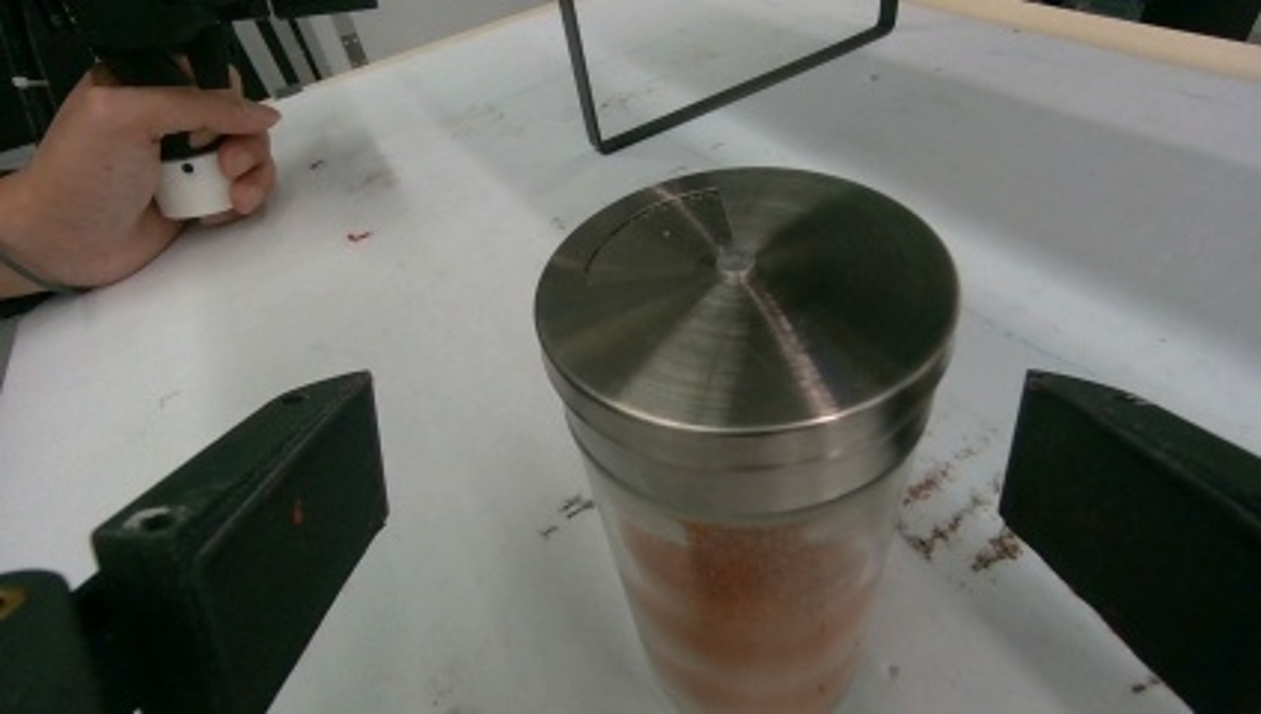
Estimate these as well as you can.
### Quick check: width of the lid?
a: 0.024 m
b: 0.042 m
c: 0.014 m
b

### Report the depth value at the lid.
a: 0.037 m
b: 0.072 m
b

